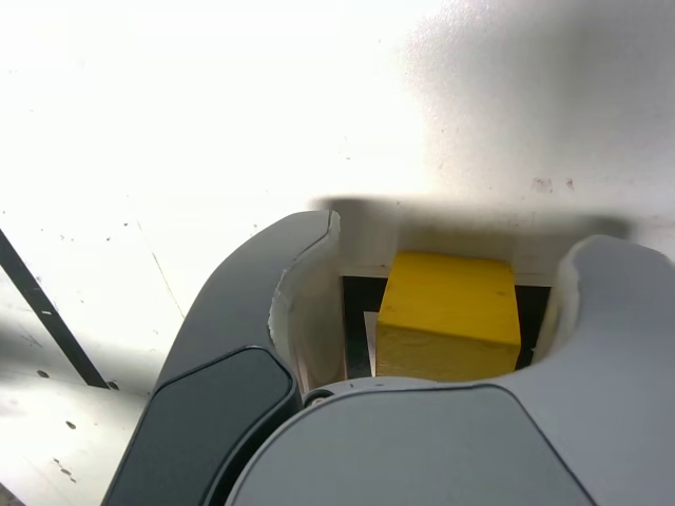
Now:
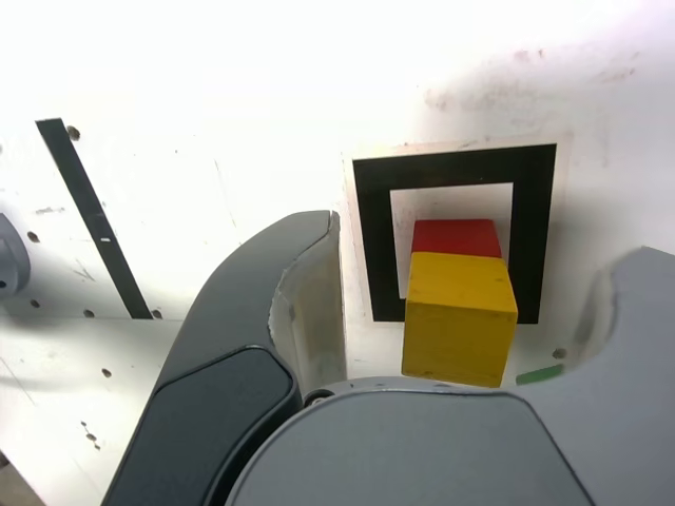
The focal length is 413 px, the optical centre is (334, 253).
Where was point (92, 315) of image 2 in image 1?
[46, 376]
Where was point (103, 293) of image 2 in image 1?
[54, 359]
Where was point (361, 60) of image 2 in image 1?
[320, 166]
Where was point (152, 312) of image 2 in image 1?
[107, 383]
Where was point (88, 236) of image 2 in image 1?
[28, 307]
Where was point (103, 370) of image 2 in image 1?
[67, 422]
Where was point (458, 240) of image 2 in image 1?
hidden
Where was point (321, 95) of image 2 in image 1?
[271, 200]
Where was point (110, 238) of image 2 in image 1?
[51, 312]
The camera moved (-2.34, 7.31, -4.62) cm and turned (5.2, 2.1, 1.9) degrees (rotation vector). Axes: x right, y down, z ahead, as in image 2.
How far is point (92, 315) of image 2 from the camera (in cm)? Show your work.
Same point in image 1: (46, 376)
Lens distortion: small
Without the rotation = (46, 376) rotated by (-5.2, -2.1, -1.9) degrees = (18, 433)
Parallax in y = 433 - 315 = 118 px
Pixels from centre = 433 - 253 = 180 px
Depth = (focal length * move down - pixels from centre * move ahead) / parallax = (413 * 7.31 - 180 * (-4.62)) / 118 = (3019.03 - (-831.6)) / 118 = 3850.63 / 118 = 32.6 cm
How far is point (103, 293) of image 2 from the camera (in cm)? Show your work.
Same point in image 1: (54, 359)
Lens distortion: small
Without the rotation = (54, 359) rotated by (-5.2, -2.1, -1.9) degrees = (27, 414)
Parallax in y = 414 - 293 = 121 px
Pixels from centre = 414 - 253 = 161 px
Depth = (focal length * move down - pixels from centre * move ahead) / parallax = (413 * 7.31 - 161 * (-4.62)) / 121 = (3019.03 - (-743.82)) / 121 = 3762.85 / 121 = 31.1 cm
